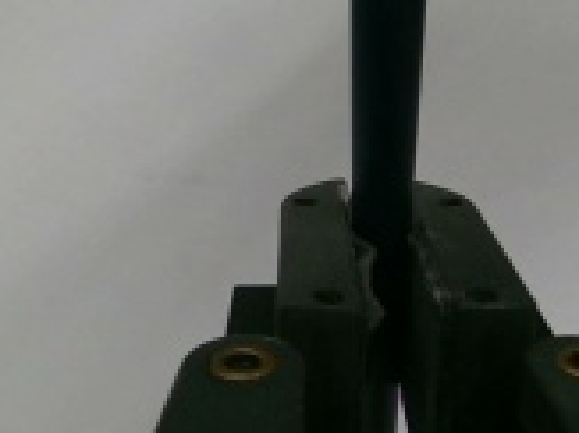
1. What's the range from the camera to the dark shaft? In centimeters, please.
The camera is separated from the dark shaft by 8.3 centimetres.
